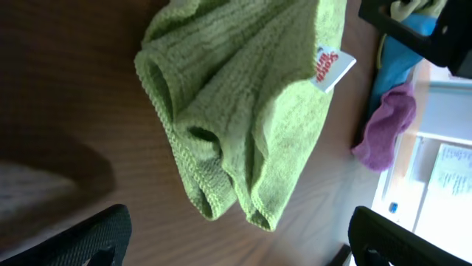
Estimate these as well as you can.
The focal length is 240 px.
Q: Determine how far the end effector tips are from the blue cloth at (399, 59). Answer in centimetres. Number only.
A: 44.4
